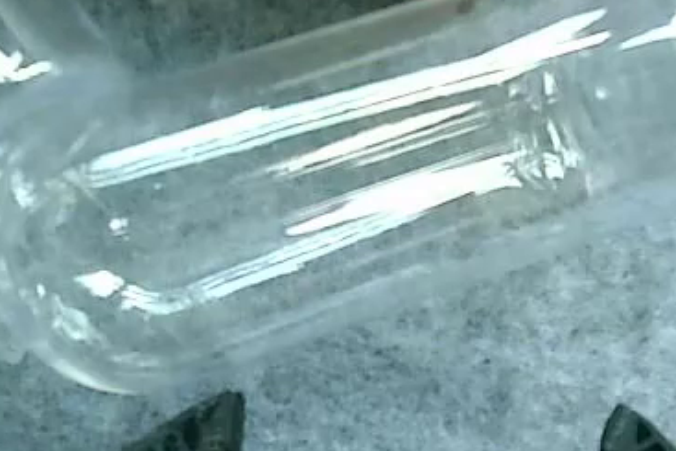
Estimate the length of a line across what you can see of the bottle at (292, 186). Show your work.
Physical size ≈ 4.8 cm
Edge pixels: (261, 50), (325, 328)
Apparent size = √((325 − 261)² + (328 − 50)²) = 285 px
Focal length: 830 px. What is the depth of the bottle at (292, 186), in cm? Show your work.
Depth = focal length × physical size / apparent size = 830 × 4.8 / 285 = 14.0 cm
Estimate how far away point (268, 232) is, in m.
0.14
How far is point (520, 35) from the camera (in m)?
0.15
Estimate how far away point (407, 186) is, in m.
0.14
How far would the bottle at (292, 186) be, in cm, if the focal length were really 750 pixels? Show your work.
Depth = focal length × physical size / apparent size = 750 × 4.8 / 285 = 12.6 cm
